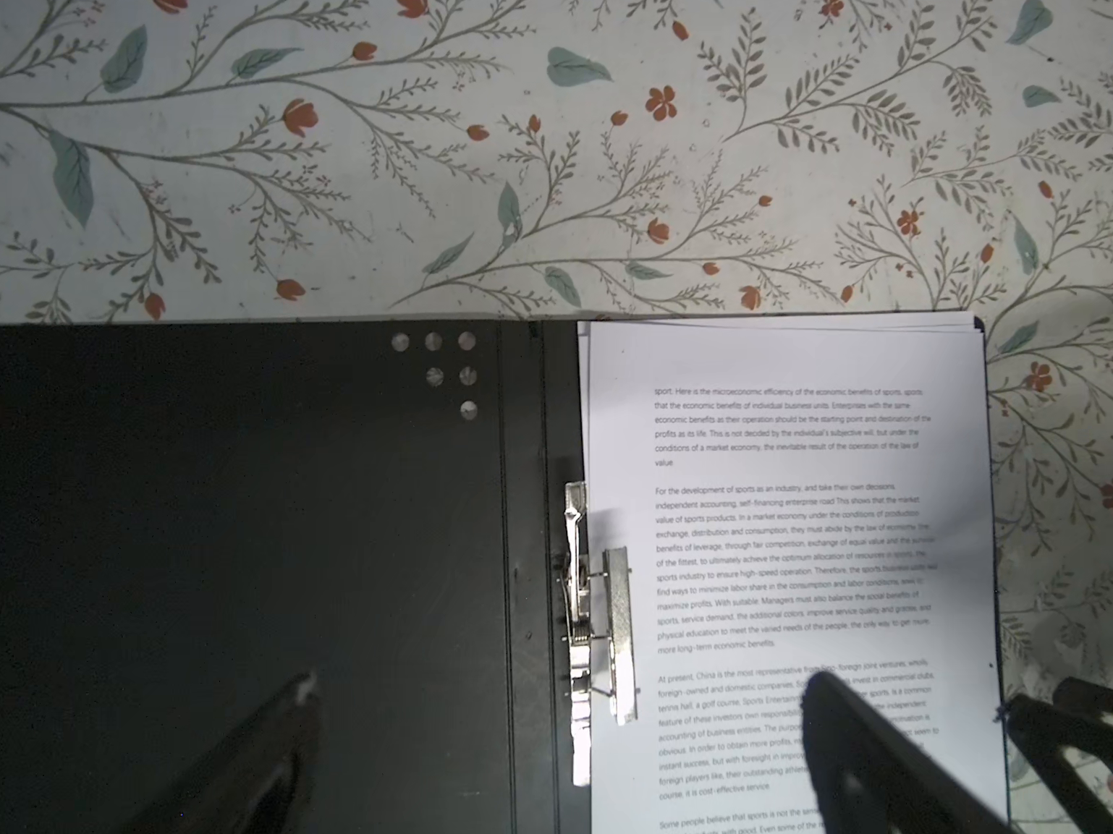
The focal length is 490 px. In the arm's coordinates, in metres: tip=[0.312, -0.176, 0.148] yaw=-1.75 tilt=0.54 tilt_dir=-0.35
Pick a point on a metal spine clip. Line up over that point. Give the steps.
Metal spine clip: at (616, 557)
Spot straight below the gripper: (526, 560)
Offset right in the image: about 0.038 m
Offset up in the image: about 0.004 m
Image right, in the arm's axes = (cos(yaw), sin(yaw)) = (cos(-1.75), sin(-1.75)) = (-0.178, -0.984)
Image up, in the arm's axes = (-sin(yaw), cos(yaw)) = (0.984, -0.178)
Move = offset right * image right + offset up * image up = 0.038 * (-0.178, -0.984) + 0.004 * (0.984, -0.178) = (-0.003, -0.038) m
Goal = tip + move = (0.312, -0.176) + (-0.003, -0.038) = (0.309, -0.214) m
Length of the move = sqrt((-0.003)^2 + (-0.038)^2) = 0.038 m
Already lined up (within 0.02 m)? 0.038 >= 0.02, so no
